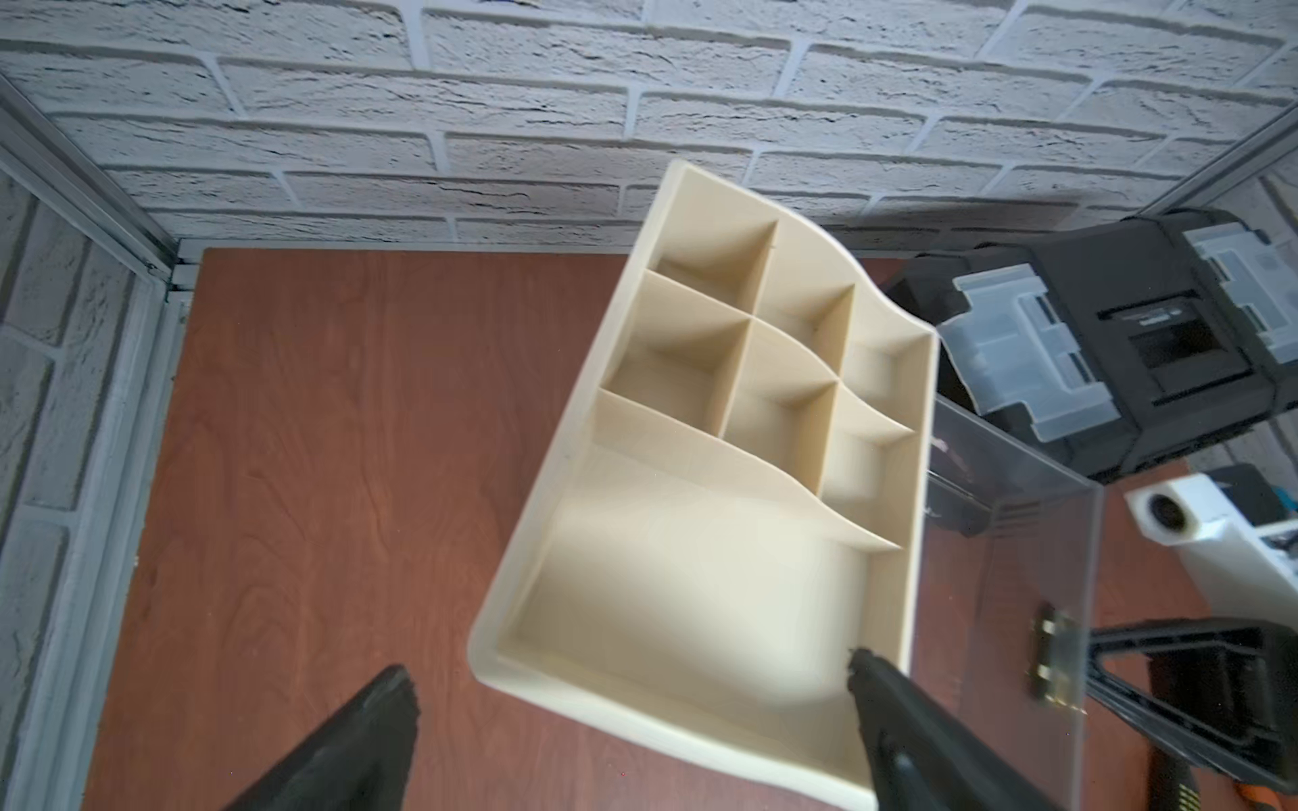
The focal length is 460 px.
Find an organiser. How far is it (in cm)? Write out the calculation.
Position in the image: (714, 550)
Opposite edges: (659, 750), (861, 271)
Apparent span = sqrt((861 - 659)^2 + (750 - 271)^2) = 520 px
Physical span: about 21.1 cm
Depth = focal length * physical span / apparent span = 460 * 21.1 / 520 = 18.7 cm
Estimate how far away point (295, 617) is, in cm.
36.7
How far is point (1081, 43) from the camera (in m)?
0.41
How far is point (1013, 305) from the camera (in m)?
0.35
